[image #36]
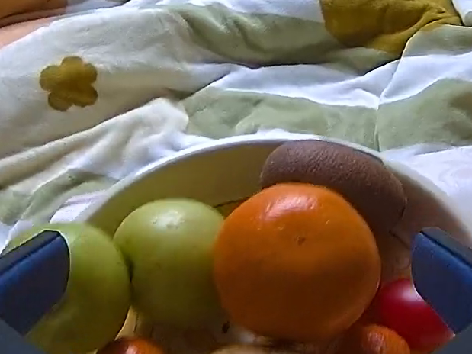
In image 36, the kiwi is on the right.
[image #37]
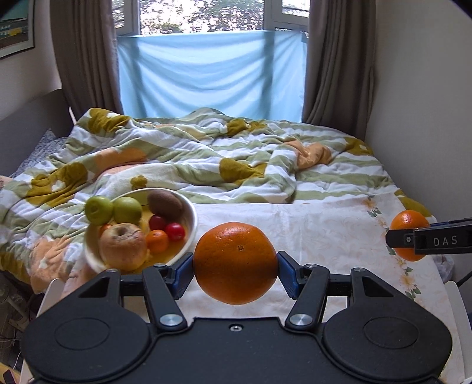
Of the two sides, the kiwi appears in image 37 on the left.
